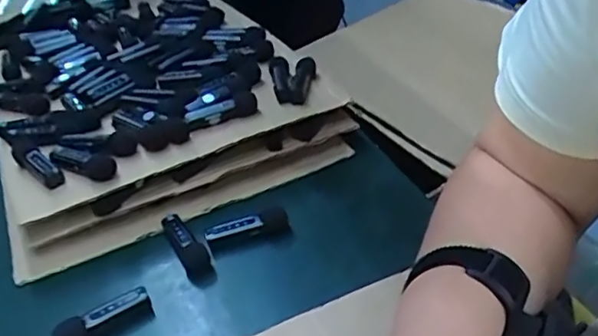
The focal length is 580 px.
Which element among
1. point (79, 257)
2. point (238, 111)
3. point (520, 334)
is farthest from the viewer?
point (238, 111)

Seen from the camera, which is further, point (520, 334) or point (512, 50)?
point (512, 50)

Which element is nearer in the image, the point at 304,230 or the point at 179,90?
the point at 304,230

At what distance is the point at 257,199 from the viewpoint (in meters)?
0.476

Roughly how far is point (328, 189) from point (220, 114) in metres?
0.112

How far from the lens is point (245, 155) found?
1.602 feet

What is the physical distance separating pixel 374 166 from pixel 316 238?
9.5 centimetres

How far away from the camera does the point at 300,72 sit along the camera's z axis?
0.532 meters

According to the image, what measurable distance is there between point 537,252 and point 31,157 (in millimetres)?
382

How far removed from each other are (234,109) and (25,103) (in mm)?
213

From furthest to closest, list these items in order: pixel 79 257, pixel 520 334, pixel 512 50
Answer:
pixel 79 257 → pixel 512 50 → pixel 520 334

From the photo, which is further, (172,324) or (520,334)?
(172,324)

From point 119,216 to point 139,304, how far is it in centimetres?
8.8

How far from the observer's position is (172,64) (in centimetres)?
55.3

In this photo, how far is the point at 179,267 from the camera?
43.5 cm

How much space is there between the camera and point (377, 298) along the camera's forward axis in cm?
39.4

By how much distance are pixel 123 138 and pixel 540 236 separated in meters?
0.326

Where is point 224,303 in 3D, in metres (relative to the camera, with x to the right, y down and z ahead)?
(-0.053, 0.095, 0.407)

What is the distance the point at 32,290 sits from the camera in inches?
17.09

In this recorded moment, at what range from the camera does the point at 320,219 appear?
46.6cm

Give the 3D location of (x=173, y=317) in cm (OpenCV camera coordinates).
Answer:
(-8.7, 10.4, 40.0)

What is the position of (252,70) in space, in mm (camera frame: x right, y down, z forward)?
(-44, -93, 552)

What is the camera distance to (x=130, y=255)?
454 mm
